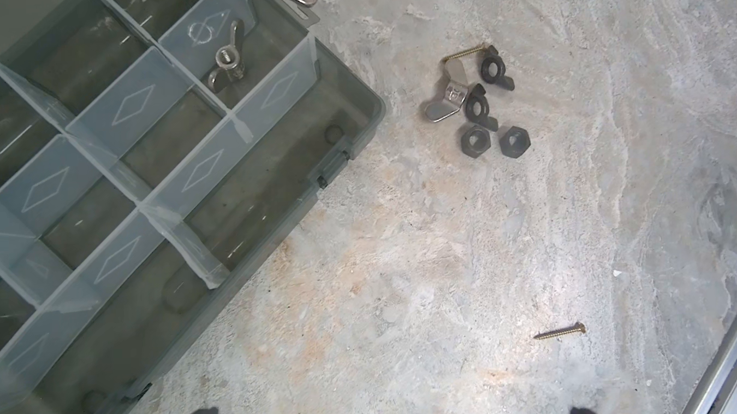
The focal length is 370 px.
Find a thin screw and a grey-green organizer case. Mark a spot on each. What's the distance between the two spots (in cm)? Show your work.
Thin screw: at (580, 327), depth: about 29.0 cm
Grey-green organizer case: at (95, 192), depth: about 26.7 cm
Difference in the image plane: about 37.8 cm
Depth difference = 29.0 - 26.7 = 2.3 cm
Total distance = sqrt(difference in the image plane^2 + depth difference^2) = sqrt(37.8^2 + 2.3^2) = 37.9 cm
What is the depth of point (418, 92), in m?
0.305
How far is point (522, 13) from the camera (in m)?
0.326
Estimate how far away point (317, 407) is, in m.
0.265
